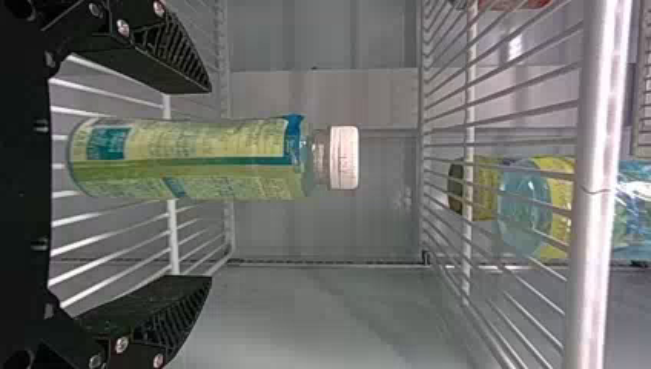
Prompt: The white cap at column 344, row 134 is smaller than the bottle at column 244, row 159 in real life: false or true?
Response: true

Prompt: Wiping the photo from its left edge toward its right edge, which gets reached sooner, the bottle at column 244, row 159 or the white cap at column 344, row 134?
Response: the bottle

Prompt: If the gripper were directly over the bottle at column 244, row 159 but should be over the white cap at column 344, row 134, which way should it shift to correct the error, left or right?
Response: right

